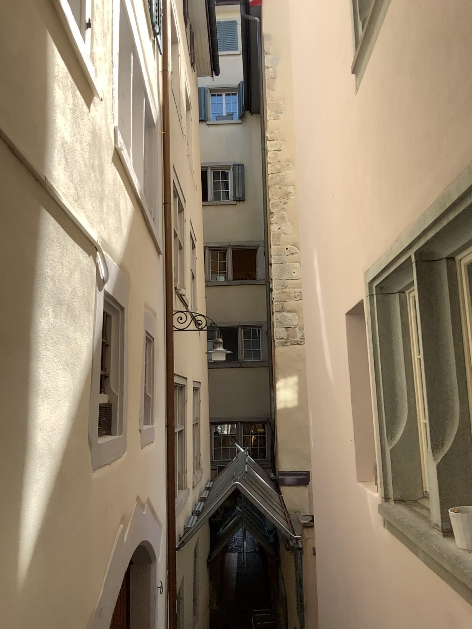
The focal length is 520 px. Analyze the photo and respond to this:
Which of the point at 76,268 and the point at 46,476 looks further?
the point at 76,268

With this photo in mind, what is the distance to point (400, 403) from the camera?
9.55ft

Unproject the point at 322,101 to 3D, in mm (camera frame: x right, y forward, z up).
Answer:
(731, 4504, 1823)

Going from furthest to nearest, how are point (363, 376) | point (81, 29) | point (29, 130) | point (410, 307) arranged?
point (363, 376), point (81, 29), point (410, 307), point (29, 130)

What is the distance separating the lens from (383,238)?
274cm

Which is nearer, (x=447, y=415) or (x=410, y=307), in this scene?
(x=447, y=415)

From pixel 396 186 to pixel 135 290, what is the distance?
100 inches

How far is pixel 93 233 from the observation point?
3.09m

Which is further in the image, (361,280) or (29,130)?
(361,280)

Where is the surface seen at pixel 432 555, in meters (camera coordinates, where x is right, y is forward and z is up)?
(0.78, 2.08, -0.96)

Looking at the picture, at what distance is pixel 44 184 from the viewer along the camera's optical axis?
2275 millimetres

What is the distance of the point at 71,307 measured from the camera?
266 centimetres

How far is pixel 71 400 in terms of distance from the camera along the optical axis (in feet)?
8.61

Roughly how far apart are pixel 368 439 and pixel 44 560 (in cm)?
216

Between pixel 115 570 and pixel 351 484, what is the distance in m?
1.72

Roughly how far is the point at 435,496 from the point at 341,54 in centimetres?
299

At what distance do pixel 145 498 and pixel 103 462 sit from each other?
1.25m

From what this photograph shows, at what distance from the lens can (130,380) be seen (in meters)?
4.19

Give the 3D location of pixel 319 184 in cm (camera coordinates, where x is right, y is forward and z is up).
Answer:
(76, 485, 119)

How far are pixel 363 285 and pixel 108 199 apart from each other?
1.84 metres

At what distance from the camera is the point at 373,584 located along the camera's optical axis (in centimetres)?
318

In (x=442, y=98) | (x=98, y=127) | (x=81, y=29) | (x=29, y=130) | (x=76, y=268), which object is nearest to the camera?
(x=442, y=98)

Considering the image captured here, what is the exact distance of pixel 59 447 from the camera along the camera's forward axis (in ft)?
7.95
